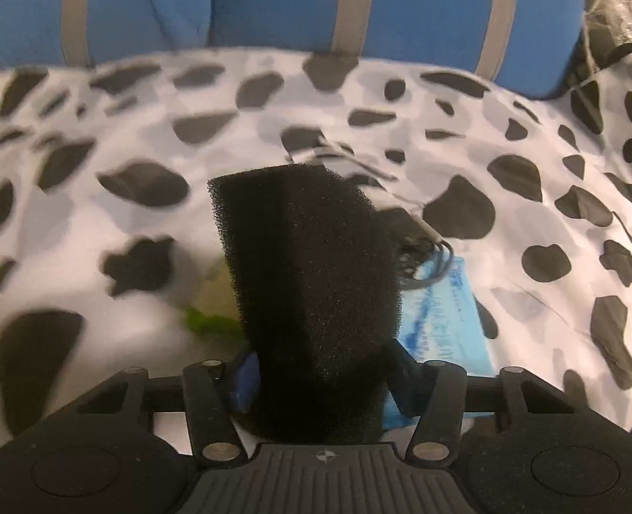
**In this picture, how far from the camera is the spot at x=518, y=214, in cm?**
~29.3 cm.

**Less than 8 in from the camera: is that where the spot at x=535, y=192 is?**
Nope.

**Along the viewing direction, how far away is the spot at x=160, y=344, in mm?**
~191 mm.

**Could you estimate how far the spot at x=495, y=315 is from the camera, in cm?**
~23.4 cm.

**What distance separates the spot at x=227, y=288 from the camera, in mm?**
~212 mm.

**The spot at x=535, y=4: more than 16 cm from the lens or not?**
Yep.

